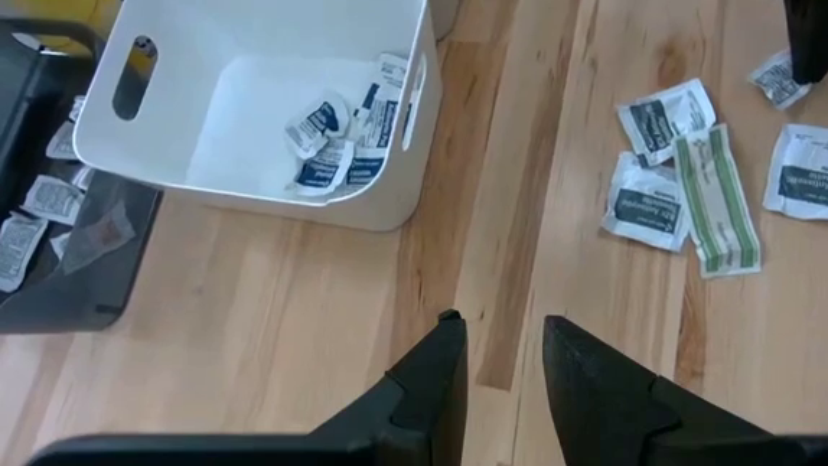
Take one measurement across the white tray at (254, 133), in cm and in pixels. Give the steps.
Real span ≈ 20.4 cm
Edges: (98, 66), (435, 119)
Apparent span = √((435 − 98)² + (119 − 66)²) = 341 px
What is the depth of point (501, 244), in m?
0.293
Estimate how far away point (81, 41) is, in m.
0.310
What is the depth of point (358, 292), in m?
0.302
